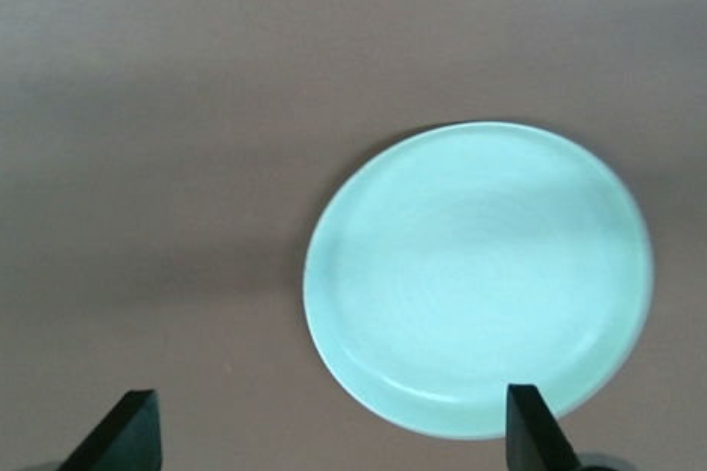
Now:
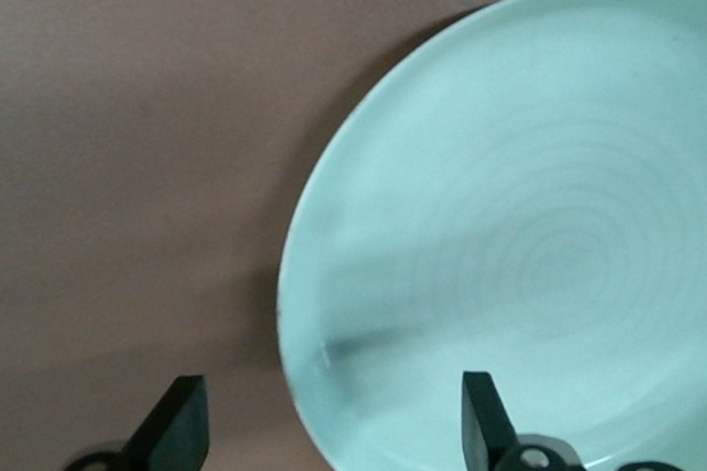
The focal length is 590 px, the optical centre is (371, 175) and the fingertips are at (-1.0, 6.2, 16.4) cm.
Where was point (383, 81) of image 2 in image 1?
[378, 156]
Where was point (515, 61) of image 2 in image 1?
[453, 155]
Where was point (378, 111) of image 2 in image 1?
[370, 170]
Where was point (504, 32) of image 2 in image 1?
[448, 140]
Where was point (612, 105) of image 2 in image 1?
[508, 186]
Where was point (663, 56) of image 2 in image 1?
[538, 163]
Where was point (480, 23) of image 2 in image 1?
[435, 134]
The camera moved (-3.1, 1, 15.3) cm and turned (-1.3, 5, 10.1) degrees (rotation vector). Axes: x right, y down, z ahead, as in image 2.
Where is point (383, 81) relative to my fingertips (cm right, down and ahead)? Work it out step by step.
In image 1: (378, 156)
Lens distortion: small
Without the rotation = (378, 156) rotated by (1.3, -5, -10.1) degrees = (322, 146)
Parallax in y = 146 - 81 = 65 px
Pixels from centre = 146 - 175 = -29 px
Depth = (focal length · move down - pixels from centre · move ahead) / parallax = (590 · 1 - (-29) · 15.3) / 65 = (590 - (-443.7)) / 65 = 1033.7 / 65 = 15.9 cm
Right of the camera = (x - centre x) · depth / focal length = (383 - 371) · 15.9 / 590 = 0.3 cm
Down from the camera = (y - centre y) · depth / focal length = (81 - 175) · 15.9 / 590 = -2.5 cm
From the fingertips = (right, down, depth) - fingertips = (0.3, -2.5, 15.9) - (-1.0, 6.2, 16.4) = (1.3, -8.7, -0.5) cm
Would the fingertips close on that exact spot? no
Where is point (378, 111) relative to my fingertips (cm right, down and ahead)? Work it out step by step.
In image 1: (370, 170)
Lens distortion: small
Without the rotation = (370, 170) rotated by (1.3, -5, -10.1) degrees = (317, 161)
Parallax in x = 317 - 378 = -61 px
Pixels from centre = 317 - 371 = -54 px
Depth = (focal length · move right - pixels from centre · move ahead) / parallax = (590 · (-3.1) - (-54) · 15.3) / (-61) = (-1829 - (-826.2)) / (-61) = -1002.8 / (-61) = 16.4 cm
Right of the camera = (x - centre x) · depth / focal length = (378 - 371) · 16.4 / 590 = 0.2 cm
Down from the camera = (y - centre y) · depth / focal length = (111 - 175) · 16.4 / 590 = -1.8 cm
From the fingertips = (right, down, depth) - fingertips = (0.2, -1.8, 16.4) - (-1.0, 6.2, 16.4) = (1.2, -8.0, 0.0) cm
Would the fingertips close on that exact spot? no
